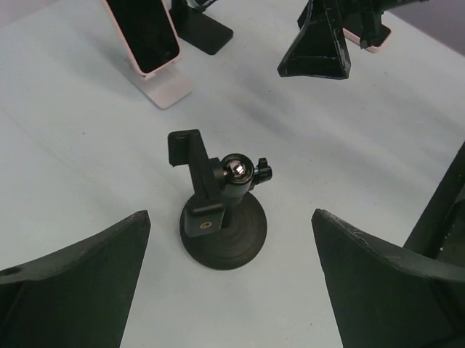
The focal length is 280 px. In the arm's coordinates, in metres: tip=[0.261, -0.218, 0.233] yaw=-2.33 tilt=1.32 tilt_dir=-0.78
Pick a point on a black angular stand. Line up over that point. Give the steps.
Black angular stand: at (216, 238)
Spot straight below the gripper: (218, 265)
Gap right in the picture ~ -0.003 m
Gap up in the picture ~ 0.031 m
Picture right, in the arm's axes = (cos(yaw), sin(yaw)) = (cos(-2.33), sin(-2.33)) = (-0.688, -0.725)
Picture up, in the arm's axes = (-sin(yaw), cos(yaw)) = (0.725, -0.688)
Move = gap right * picture right + gap up * picture up = -0.003 * (-0.688, -0.725) + 0.031 * (0.725, -0.688) = (0.025, -0.019) m
New position = tip + move = (0.261, -0.218) + (0.025, -0.019) = (0.286, -0.237) m
Distance to move = sqrt(0.025**2 + (-0.019)**2) = 0.031 m
Lined up before moving (within 0.02 m)? 0.031 >= 0.02, so no
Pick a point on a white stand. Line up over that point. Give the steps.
White stand: at (167, 87)
Spot straight below the gripper: (218, 265)
Gap right in the picture ~ -0.087 m
Gap up in the picture ~ 0.270 m
Picture right, in the arm's axes = (cos(yaw), sin(yaw)) = (cos(-2.33), sin(-2.33)) = (-0.688, -0.725)
Picture up, in the arm's axes = (-sin(yaw), cos(yaw)) = (0.725, -0.688)
Move = gap right * picture right + gap up * picture up = -0.087 * (-0.688, -0.725) + 0.270 * (0.725, -0.688) = (0.256, -0.123) m
New position = tip + move = (0.261, -0.218) + (0.256, -0.123) = (0.517, -0.341) m
Distance to move = sqrt(0.256**2 + (-0.123)**2) = 0.284 m
Lined up before moving (within 0.02 m)? 0.284 >= 0.02, so no
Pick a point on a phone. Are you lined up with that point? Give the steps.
Phone: at (142, 22)
Spot straight below the gripper: (218, 265)
Gap right in the picture ~ -0.108 m
Gap up in the picture ~ 0.288 m
Picture right, in the arm's axes = (cos(yaw), sin(yaw)) = (cos(-2.33), sin(-2.33)) = (-0.688, -0.725)
Picture up, in the arm's axes = (-sin(yaw), cos(yaw)) = (0.725, -0.688)
Move = gap right * picture right + gap up * picture up = -0.108 * (-0.688, -0.725) + 0.288 * (0.725, -0.688) = (0.283, -0.120) m
New position = tip + move = (0.261, -0.218) + (0.283, -0.120) = (0.544, -0.338) m
Distance to move = sqrt(0.283**2 + (-0.120)**2) = 0.307 m
Lined up (within 0.02 m)? 0.307 >= 0.02, so no
